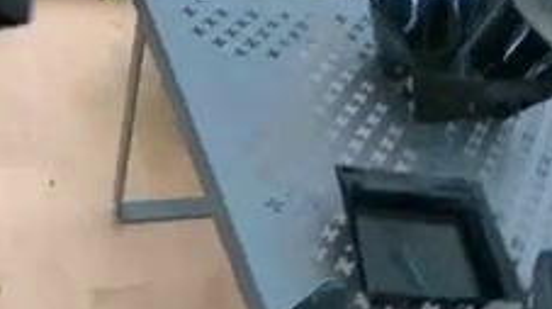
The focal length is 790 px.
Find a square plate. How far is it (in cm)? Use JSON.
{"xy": [431, 254], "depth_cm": 29.3}
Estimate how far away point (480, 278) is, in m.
0.292
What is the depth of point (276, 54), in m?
0.369
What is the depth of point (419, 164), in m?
0.343
